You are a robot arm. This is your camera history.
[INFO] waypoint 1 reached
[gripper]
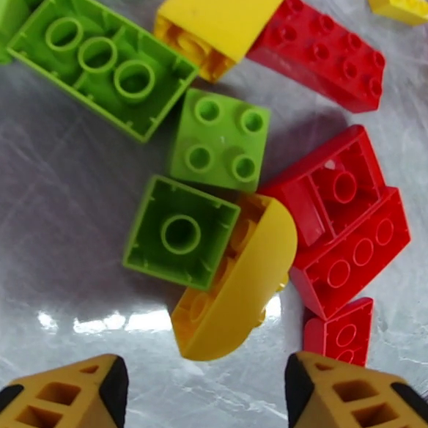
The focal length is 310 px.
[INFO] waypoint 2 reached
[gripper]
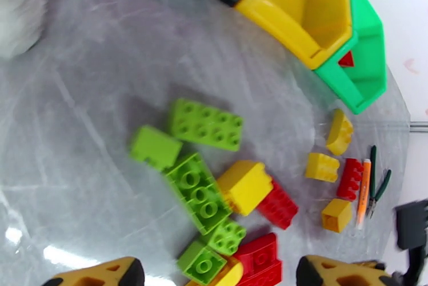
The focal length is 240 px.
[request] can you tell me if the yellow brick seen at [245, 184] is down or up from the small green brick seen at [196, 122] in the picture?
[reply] down
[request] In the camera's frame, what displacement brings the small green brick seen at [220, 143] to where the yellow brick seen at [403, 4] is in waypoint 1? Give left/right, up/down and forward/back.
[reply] right 11.2 cm, then up 10.1 cm, then forward 1.3 cm
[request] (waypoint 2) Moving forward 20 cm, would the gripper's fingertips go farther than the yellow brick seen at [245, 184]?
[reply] yes
